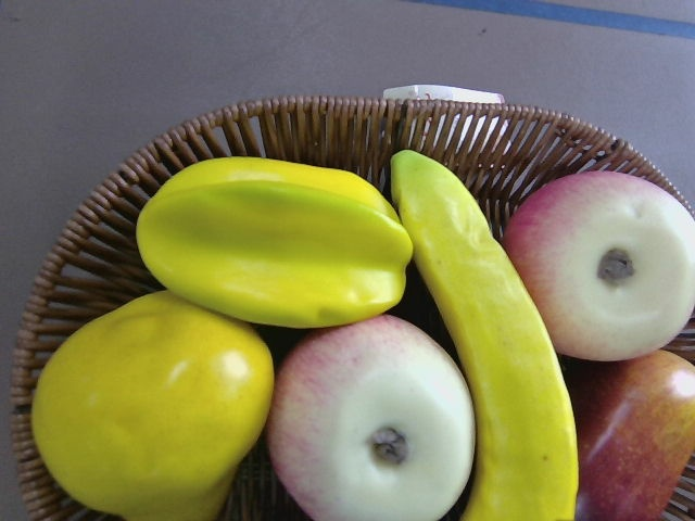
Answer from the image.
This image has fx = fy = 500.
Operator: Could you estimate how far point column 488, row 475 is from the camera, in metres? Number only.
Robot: 0.176
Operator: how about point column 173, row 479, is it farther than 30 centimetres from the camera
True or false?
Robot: False
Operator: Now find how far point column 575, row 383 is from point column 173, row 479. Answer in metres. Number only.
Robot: 0.170
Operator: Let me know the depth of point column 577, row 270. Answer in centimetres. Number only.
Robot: 19.1
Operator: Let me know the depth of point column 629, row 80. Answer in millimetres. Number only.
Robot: 294
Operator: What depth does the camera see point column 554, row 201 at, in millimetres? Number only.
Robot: 204
